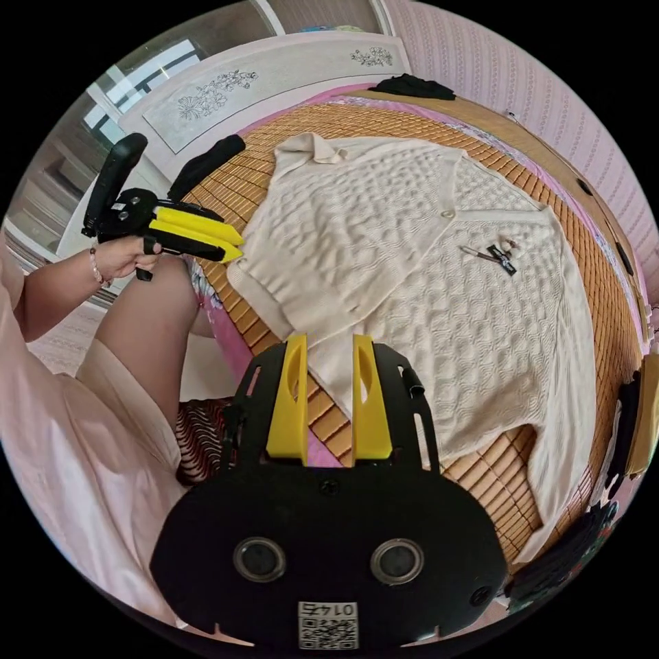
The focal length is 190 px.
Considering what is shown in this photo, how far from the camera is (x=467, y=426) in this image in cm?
17.9

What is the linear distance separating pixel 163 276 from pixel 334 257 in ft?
1.204

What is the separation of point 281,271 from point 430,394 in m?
0.263

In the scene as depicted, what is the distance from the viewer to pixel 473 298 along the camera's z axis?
0.216 meters

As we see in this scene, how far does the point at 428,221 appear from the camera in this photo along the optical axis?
258mm

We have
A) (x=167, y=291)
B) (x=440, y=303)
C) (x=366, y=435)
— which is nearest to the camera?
(x=366, y=435)

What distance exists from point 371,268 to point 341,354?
12.4cm

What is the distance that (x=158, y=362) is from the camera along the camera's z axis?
0.870 feet

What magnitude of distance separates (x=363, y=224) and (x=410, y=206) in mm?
98

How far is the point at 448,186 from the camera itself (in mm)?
272

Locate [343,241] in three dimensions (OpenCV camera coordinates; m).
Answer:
(0.024, -0.140, 0.269)

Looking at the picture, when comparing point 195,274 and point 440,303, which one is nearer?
point 440,303

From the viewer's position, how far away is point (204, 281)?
33.6 cm

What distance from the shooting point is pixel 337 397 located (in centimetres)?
22.0

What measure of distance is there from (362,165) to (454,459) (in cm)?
54.1

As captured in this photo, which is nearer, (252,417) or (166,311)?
(252,417)

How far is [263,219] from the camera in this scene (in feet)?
1.060

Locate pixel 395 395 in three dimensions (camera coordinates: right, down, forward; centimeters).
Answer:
(2.9, 2.5, 7.7)

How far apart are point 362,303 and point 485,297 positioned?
17.8 cm

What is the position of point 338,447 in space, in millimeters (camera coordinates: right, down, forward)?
(14, 134, 211)

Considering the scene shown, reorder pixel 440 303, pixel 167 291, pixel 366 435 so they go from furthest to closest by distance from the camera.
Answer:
1. pixel 167 291
2. pixel 440 303
3. pixel 366 435

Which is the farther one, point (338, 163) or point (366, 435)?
point (338, 163)

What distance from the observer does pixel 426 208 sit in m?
0.266
